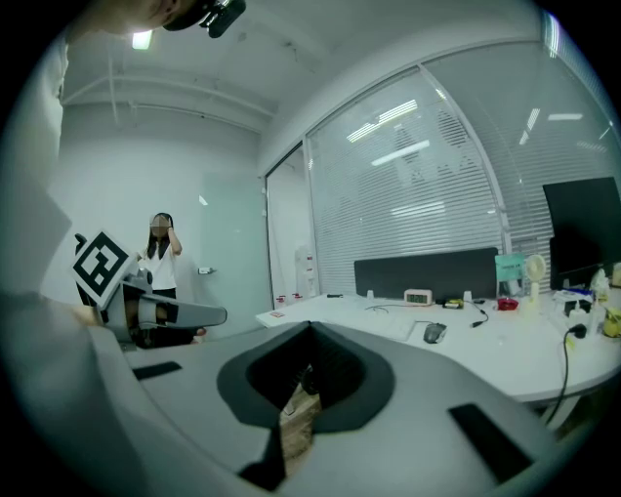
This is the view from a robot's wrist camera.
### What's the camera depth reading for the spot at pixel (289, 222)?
~2.49 meters

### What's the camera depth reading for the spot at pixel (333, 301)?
~0.93 meters

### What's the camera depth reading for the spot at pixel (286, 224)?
~2.45 meters

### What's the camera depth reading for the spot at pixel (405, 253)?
~0.77 meters

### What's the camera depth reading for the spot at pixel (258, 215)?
~1.94 meters

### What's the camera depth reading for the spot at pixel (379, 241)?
~0.89 meters

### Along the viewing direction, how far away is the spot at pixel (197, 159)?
~1.60 meters

